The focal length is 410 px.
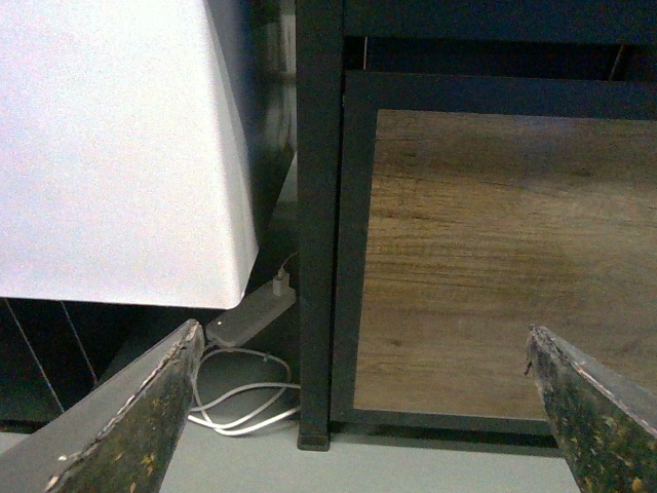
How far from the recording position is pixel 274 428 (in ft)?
2.164

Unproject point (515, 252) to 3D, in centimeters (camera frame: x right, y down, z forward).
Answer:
(18.1, 0.2, 39.2)

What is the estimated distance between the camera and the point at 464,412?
0.547 meters

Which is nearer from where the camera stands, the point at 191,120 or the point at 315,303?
the point at 191,120

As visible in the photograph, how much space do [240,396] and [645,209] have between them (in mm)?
630

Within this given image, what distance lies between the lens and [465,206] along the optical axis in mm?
369

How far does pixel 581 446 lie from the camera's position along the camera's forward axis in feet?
0.265

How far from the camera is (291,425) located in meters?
0.667

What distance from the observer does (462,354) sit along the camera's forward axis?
0.478m

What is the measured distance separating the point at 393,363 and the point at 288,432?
263 mm

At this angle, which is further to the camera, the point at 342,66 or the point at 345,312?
the point at 345,312

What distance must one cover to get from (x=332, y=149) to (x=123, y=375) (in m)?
0.287

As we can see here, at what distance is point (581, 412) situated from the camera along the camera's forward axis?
0.264 feet

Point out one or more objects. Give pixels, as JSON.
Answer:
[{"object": "white power strip", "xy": [252, 313]}]

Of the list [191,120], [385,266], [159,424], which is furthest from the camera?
[385,266]

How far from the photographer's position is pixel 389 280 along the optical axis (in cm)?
42.1

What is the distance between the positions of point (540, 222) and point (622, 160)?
79 millimetres

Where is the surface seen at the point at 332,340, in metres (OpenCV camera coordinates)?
(0.005, 0.107, 0.488)
